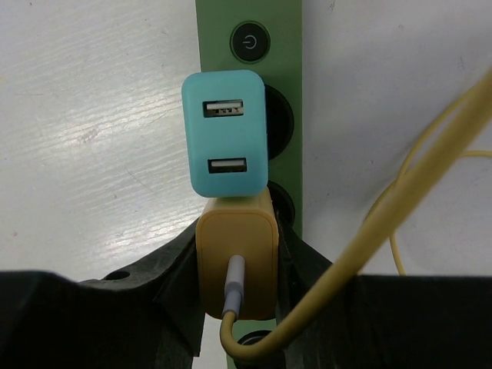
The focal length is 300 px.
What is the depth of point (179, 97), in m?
0.161
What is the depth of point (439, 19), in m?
0.149
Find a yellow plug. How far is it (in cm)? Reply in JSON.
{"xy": [236, 226], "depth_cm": 10.1}
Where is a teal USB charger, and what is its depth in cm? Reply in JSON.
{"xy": [224, 109], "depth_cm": 8.9}
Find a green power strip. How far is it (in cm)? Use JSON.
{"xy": [255, 34], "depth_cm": 12.4}
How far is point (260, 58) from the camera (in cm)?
12.7
